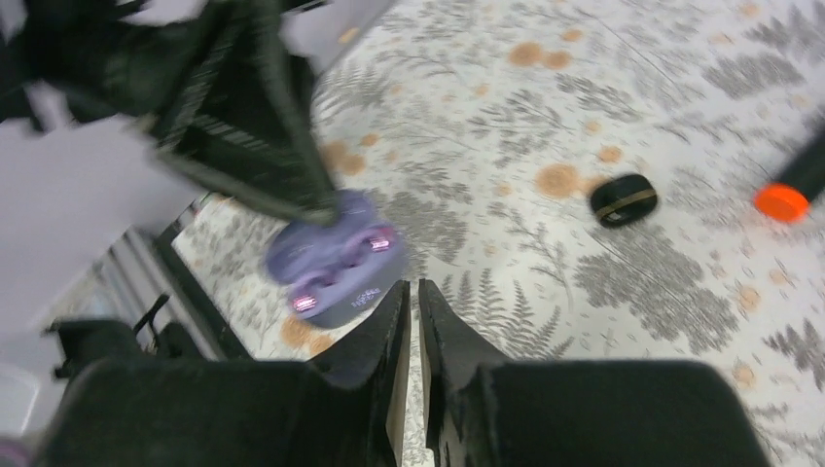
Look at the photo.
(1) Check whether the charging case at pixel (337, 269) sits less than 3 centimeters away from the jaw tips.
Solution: No.
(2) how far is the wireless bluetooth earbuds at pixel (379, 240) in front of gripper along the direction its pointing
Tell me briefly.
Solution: About 5 centimeters, forward only.
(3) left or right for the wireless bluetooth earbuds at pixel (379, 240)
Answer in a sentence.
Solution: It's left for the wireless bluetooth earbuds at pixel (379, 240).
